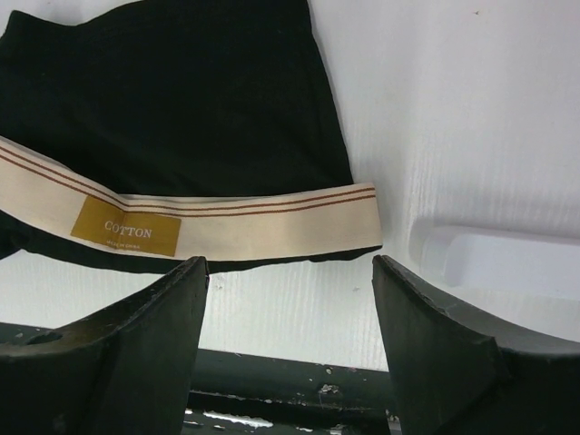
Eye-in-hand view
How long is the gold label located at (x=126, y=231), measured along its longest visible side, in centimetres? Roughly 5.3cm
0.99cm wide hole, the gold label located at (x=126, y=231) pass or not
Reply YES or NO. NO
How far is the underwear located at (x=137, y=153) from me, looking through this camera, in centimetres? Roughly 23.3cm
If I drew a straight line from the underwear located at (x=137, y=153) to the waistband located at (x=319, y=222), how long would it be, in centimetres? Roughly 11.6cm
